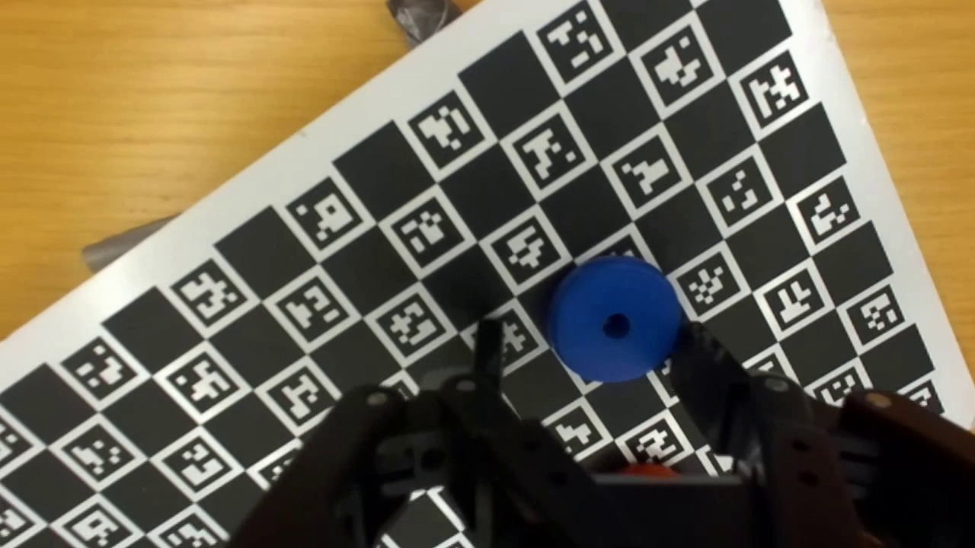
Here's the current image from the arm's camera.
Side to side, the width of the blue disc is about 3.7 cm.
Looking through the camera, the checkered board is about 15.1 cm away.
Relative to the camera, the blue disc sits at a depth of 15.7 cm.
